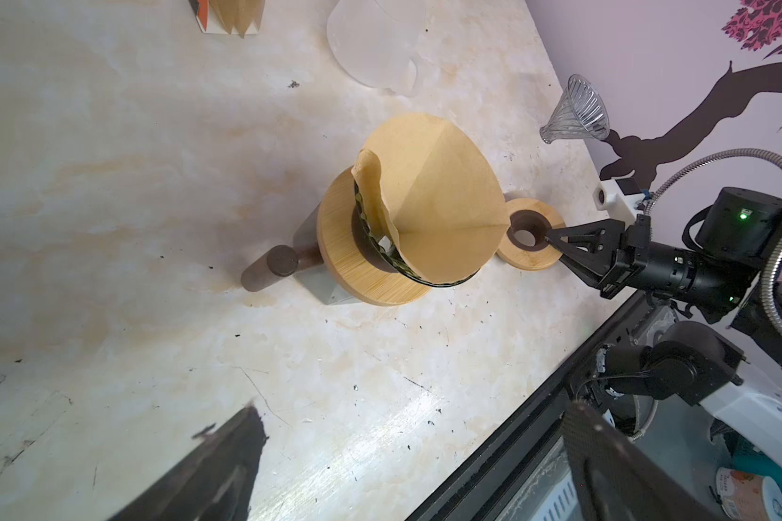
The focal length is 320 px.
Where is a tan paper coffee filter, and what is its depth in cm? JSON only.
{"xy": [430, 188], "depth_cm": 21.8}
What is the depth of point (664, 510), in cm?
6.0
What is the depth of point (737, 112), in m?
0.53
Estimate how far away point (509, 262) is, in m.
0.42
